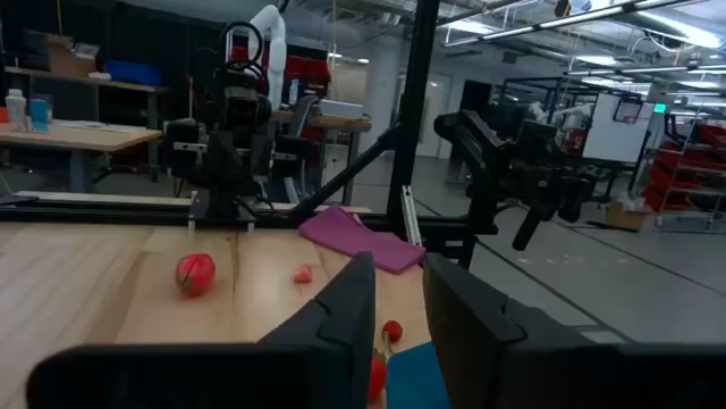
[INFO] the red strawberry at (379, 386) separation from fingertips: 27.0 cm.
